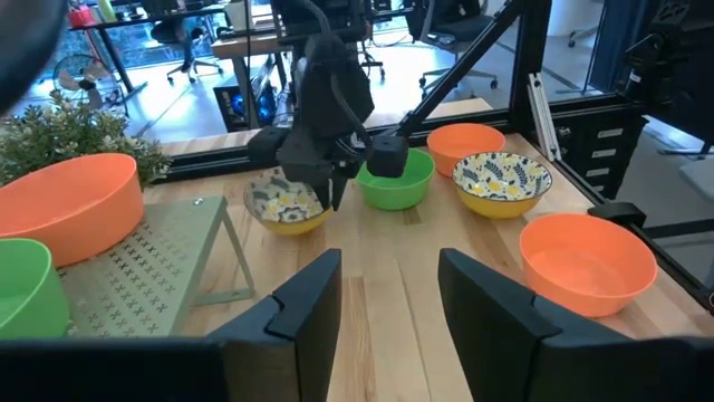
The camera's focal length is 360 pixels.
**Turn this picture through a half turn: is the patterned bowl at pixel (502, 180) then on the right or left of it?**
Left.

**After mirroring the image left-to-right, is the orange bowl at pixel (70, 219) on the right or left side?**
Right.

